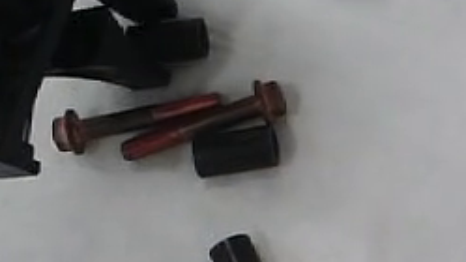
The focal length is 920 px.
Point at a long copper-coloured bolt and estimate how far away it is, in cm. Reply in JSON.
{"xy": [264, 103], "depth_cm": 37.2}
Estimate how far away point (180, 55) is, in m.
0.386
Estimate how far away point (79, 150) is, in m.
0.394
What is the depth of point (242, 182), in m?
0.380
